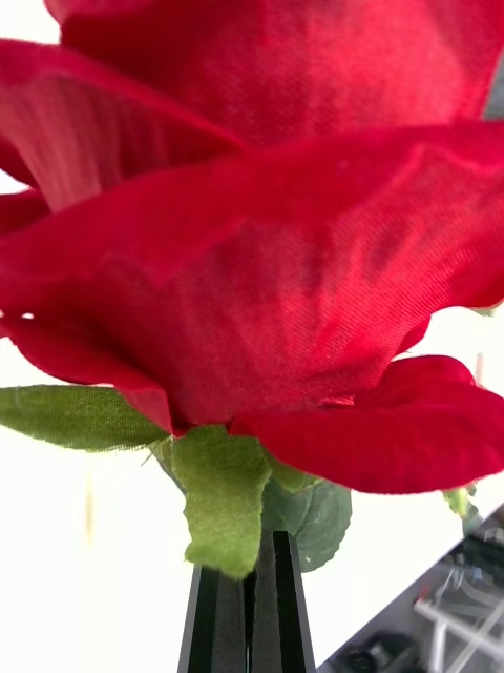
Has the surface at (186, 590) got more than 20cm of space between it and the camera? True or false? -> true
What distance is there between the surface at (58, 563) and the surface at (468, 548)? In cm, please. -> I get 117cm.
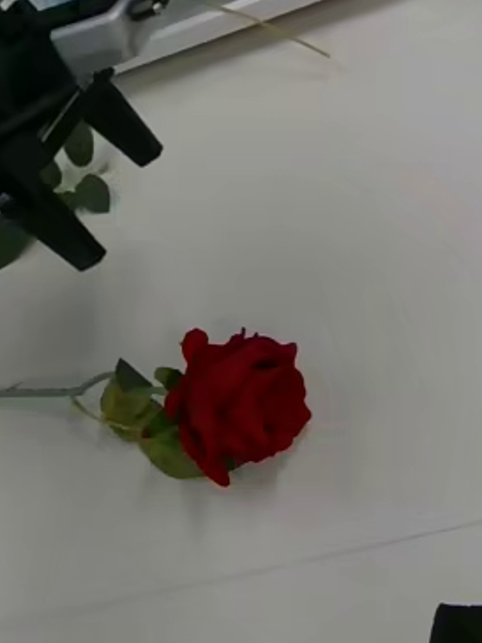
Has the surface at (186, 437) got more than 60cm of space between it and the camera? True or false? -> false
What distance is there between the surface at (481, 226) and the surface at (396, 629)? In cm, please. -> I get 25cm.
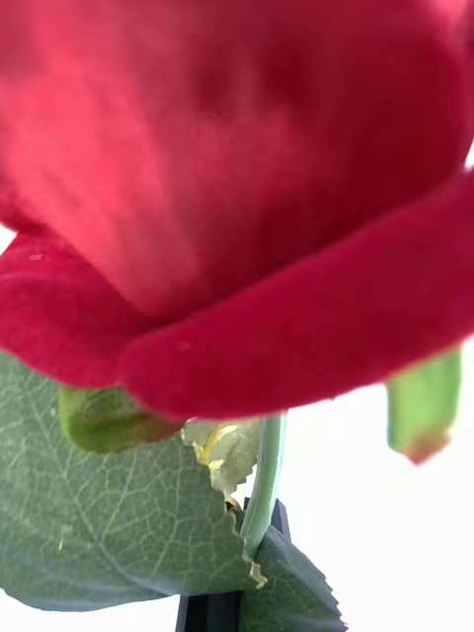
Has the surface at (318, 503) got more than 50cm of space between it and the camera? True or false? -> false
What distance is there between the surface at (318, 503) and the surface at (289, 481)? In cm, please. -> I get 5cm.
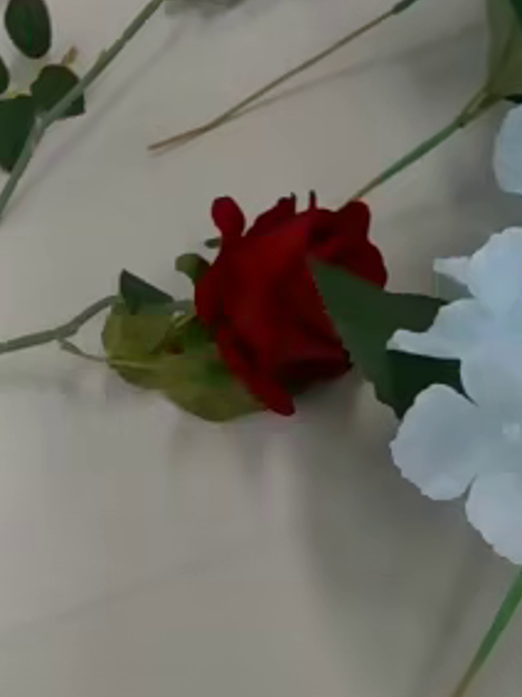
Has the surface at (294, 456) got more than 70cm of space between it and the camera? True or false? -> false
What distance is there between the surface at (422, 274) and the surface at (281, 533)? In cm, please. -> I get 13cm.
